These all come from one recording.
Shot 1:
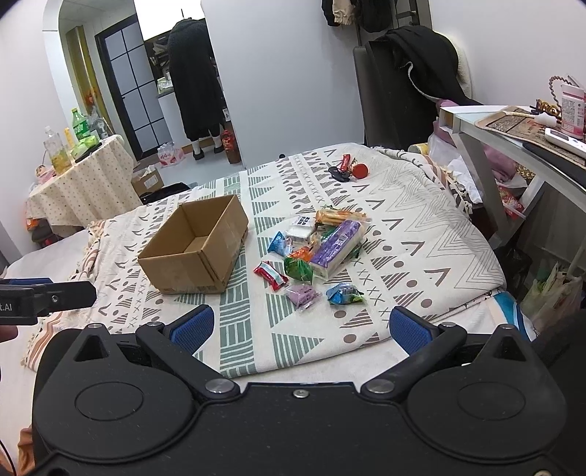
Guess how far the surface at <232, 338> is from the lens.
392 mm

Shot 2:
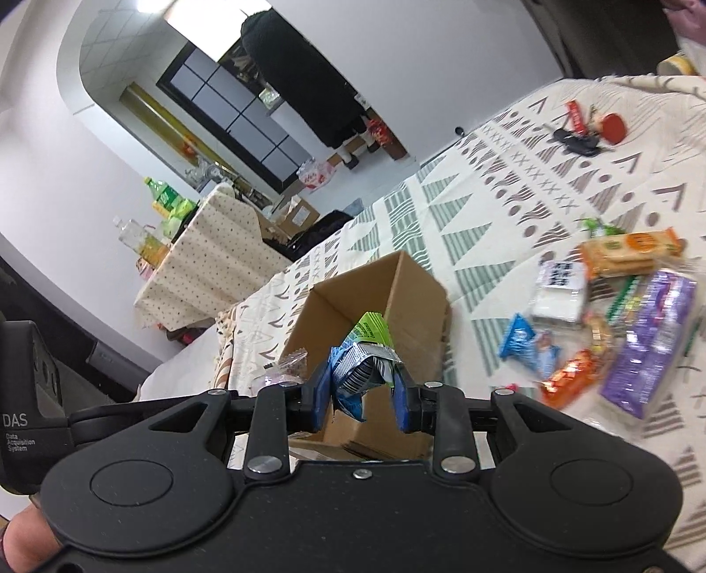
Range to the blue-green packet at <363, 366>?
126 mm

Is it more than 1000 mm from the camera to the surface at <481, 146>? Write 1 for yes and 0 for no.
0

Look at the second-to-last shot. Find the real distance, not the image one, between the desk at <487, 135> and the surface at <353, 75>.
1555 mm

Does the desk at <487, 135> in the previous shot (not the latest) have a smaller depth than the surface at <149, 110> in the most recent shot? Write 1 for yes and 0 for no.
1

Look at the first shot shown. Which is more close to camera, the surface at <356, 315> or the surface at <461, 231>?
The surface at <356, 315>

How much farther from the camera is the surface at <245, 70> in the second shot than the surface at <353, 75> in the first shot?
865 mm

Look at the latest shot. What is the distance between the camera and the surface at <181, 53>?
2218 mm

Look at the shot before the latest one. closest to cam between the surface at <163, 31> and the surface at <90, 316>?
The surface at <90, 316>

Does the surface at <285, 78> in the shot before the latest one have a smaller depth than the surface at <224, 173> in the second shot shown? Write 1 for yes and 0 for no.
1

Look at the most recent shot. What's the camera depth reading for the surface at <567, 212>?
312 mm

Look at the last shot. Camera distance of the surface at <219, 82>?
2514 mm

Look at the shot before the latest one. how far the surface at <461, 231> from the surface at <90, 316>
803 mm

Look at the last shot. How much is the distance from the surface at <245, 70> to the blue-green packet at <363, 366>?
3264 mm

